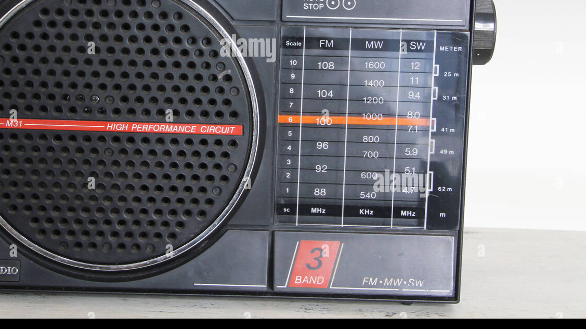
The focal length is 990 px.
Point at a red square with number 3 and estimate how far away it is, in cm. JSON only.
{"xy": [313, 264], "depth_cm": 52.5}
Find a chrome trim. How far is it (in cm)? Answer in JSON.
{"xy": [53, 254], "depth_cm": 52.4}
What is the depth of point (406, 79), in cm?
52.2
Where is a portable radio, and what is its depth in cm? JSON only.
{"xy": [203, 101], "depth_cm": 52.0}
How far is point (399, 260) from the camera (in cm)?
52.6
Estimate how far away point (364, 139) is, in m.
0.523
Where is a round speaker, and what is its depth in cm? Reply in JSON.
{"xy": [111, 121], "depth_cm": 51.9}
